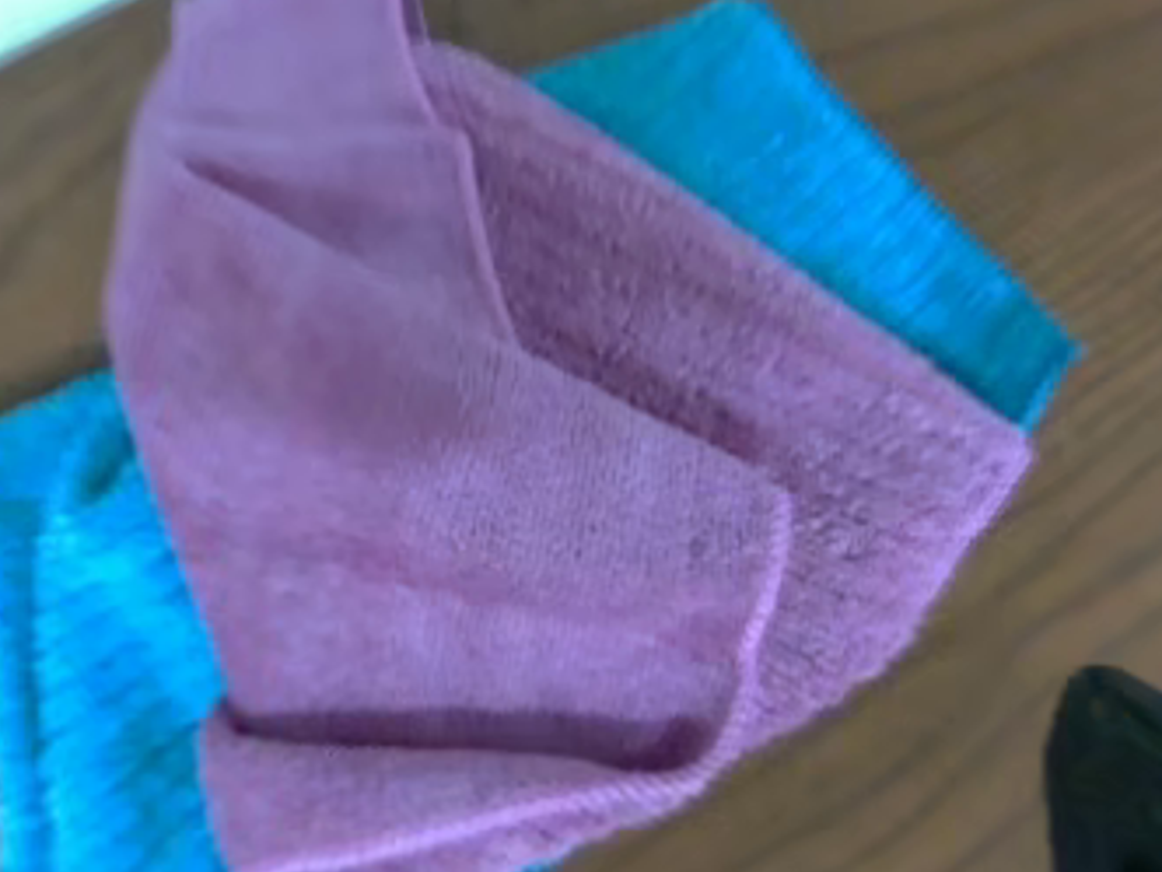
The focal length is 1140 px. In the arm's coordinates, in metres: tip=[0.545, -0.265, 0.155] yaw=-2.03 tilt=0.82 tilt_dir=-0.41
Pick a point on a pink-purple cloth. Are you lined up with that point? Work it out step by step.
Pink-purple cloth: at (582, 495)
Spot straight below the gripper: (538, 776)
Error right in the image: about 0.009 m
Error up in the image: about 0.050 m
Image right, in the arm's axes = (cos(yaw), sin(yaw)) = (cos(-2.03), sin(-2.03)) = (-0.443, -0.896)
Image up, in the arm's axes = (-sin(yaw), cos(yaw)) = (0.896, -0.443)
Move = error right * image right + error up * image up = 0.009 * (-0.443, -0.896) + 0.050 * (0.896, -0.443) = (0.041, -0.030) m
New position = tip + move = (0.545, -0.265) + (0.041, -0.030) = (0.586, -0.295) m
Length of the move = sqrt(0.041^2 + (-0.030)^2) = 0.051 m
Lined up (within 0.02 m)? 0.051 >= 0.02, so no
